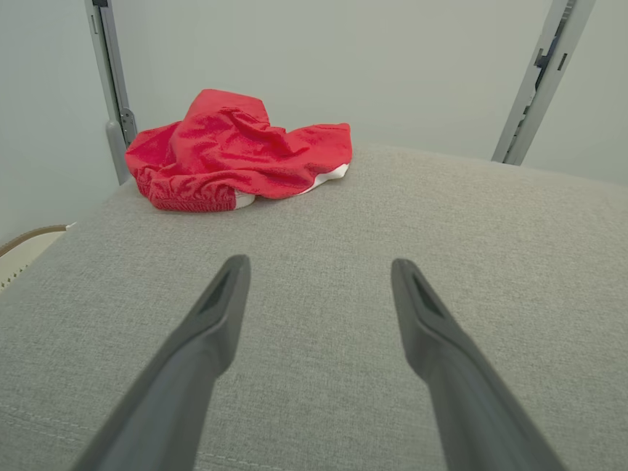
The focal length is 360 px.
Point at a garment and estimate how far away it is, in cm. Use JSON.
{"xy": [214, 160], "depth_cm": 35.0}
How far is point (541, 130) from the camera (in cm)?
82.9
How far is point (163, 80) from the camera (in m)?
0.890
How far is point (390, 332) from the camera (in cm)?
25.1
